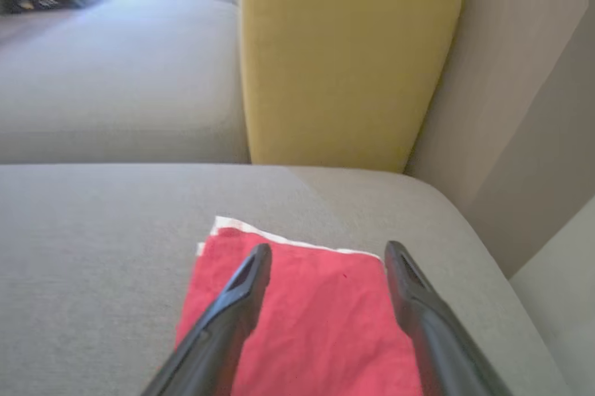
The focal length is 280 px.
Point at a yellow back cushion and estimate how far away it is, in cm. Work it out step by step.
Position in the image: (346, 80)
Opposite edges: (241, 86), (437, 86)
Span in pixels = 437 - 241 = 196 px
True span ~ 31.1 cm
Distance = focal length * true span / span in pixels = 280 * 31.1 / 196 = 44.4 cm
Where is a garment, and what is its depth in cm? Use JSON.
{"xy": [312, 331], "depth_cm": 18.7}
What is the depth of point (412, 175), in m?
0.56
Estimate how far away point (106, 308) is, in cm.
20.8
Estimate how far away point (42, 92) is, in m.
0.46
